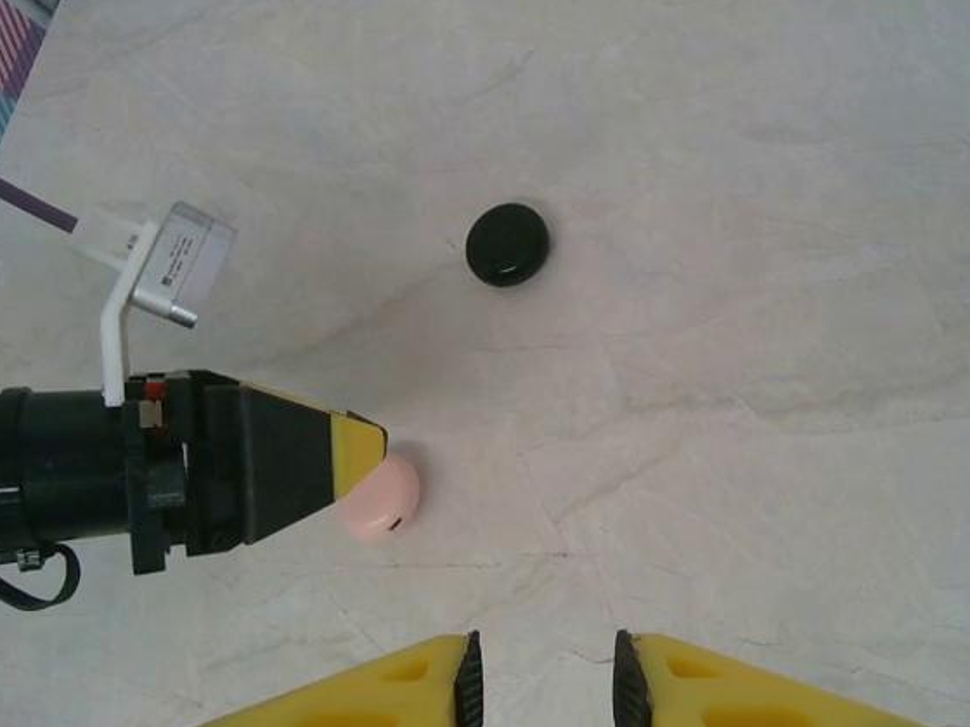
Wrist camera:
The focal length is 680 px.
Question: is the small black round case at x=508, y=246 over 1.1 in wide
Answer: yes

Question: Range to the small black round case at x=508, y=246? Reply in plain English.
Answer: Seen from the camera, the small black round case at x=508, y=246 lies at a depth of 38.1 cm.

